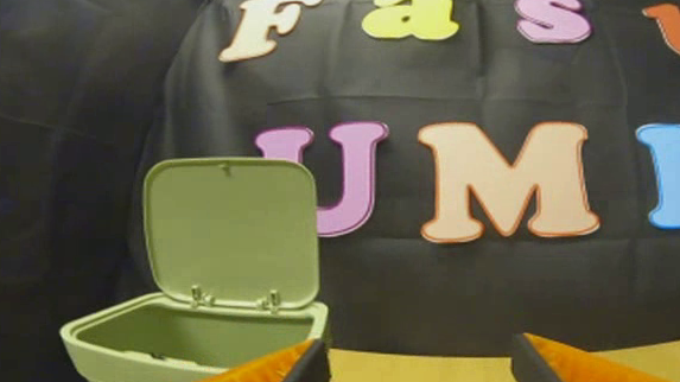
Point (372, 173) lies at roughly 0.740 metres from the camera.
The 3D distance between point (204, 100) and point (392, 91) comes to 0.510 metres.
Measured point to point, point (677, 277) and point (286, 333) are 0.761 metres apart.
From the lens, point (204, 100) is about 0.940 metres away.
